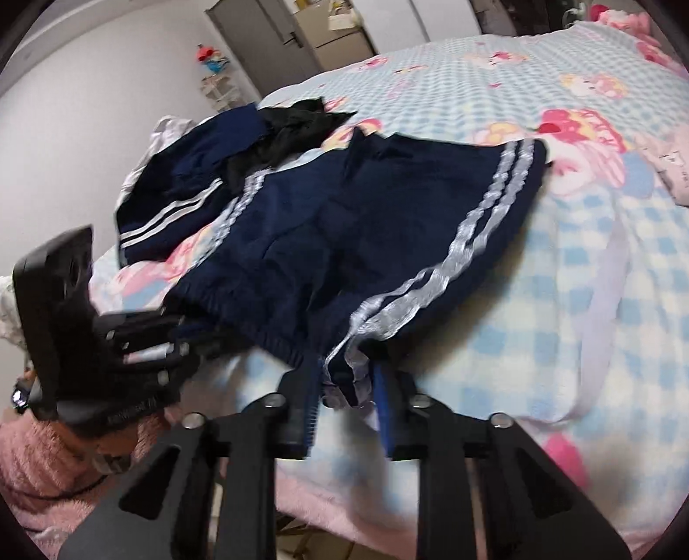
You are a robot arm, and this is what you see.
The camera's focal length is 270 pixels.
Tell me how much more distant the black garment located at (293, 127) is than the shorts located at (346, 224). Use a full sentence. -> The front-to-back separation from the shorts located at (346, 224) back to the black garment located at (293, 127) is 22.5 centimetres.
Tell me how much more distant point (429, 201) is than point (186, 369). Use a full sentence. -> The front-to-back separation from point (186, 369) back to point (429, 201) is 5.1 centimetres.
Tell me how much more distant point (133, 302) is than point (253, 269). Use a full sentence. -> The front-to-back separation from point (253, 269) back to point (133, 302) is 7.1 centimetres.
